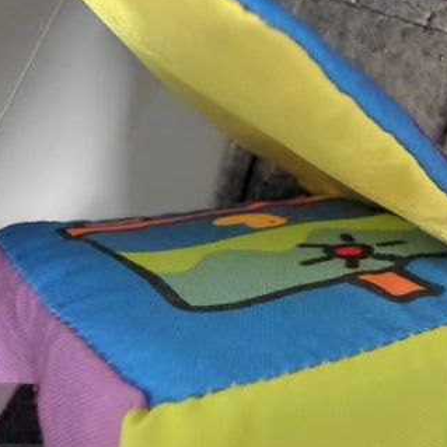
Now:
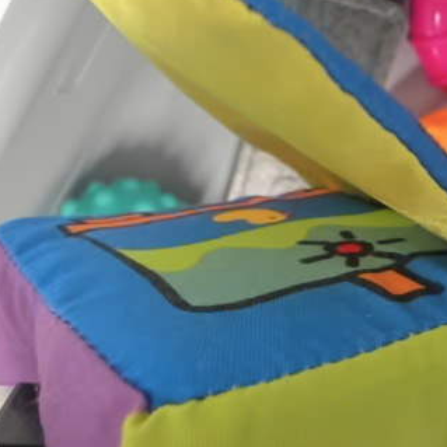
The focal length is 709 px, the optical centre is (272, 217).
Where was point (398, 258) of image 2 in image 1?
on the gripper
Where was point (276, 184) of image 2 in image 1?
hidden
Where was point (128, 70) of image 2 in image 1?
out of view
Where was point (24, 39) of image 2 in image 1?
out of view
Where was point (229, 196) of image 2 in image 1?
hidden
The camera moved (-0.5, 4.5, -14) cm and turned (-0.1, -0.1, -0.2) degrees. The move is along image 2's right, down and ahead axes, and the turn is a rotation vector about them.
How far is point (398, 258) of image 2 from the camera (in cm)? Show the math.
In image 1: it moves with the camera, so can't triangulate
Depth by eye: about 11.0 cm
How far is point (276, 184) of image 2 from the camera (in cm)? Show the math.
In image 1: hidden, so can't triangulate
Depth by eye: about 31.9 cm
